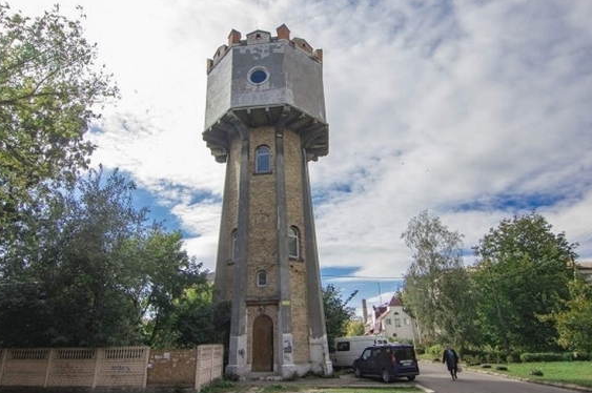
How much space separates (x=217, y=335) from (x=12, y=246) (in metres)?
9.59

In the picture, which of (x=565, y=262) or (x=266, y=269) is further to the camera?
(x=565, y=262)

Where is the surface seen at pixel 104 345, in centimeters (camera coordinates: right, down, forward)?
(-674, 524, 1389)

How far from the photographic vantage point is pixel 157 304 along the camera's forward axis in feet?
63.5

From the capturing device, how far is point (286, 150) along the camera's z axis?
2273 cm

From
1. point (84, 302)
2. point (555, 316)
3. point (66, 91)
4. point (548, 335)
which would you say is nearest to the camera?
point (66, 91)

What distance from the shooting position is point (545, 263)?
38.2 meters

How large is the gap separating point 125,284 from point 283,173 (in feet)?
32.5

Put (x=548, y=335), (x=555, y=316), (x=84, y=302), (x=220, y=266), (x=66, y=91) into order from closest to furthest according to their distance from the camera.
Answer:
1. (x=66, y=91)
2. (x=84, y=302)
3. (x=555, y=316)
4. (x=220, y=266)
5. (x=548, y=335)

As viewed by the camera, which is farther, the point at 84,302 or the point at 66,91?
the point at 84,302

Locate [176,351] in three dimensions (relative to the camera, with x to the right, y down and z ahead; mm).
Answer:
(-4229, 5461, 14002)

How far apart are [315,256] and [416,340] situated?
141 feet

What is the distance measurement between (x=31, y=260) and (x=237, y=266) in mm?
8842

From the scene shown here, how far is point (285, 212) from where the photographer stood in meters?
20.9

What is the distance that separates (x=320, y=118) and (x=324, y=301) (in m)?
11.5

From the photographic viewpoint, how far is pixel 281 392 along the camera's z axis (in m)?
13.4

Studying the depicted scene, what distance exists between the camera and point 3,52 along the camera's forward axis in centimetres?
917

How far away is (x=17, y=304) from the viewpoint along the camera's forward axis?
1330cm

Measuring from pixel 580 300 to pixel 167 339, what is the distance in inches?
705

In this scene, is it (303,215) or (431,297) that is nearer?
(303,215)

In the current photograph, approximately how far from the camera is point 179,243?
24.6m

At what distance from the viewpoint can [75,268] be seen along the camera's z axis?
1408 centimetres

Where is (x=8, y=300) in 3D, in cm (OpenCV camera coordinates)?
(-966, 348, 1312)
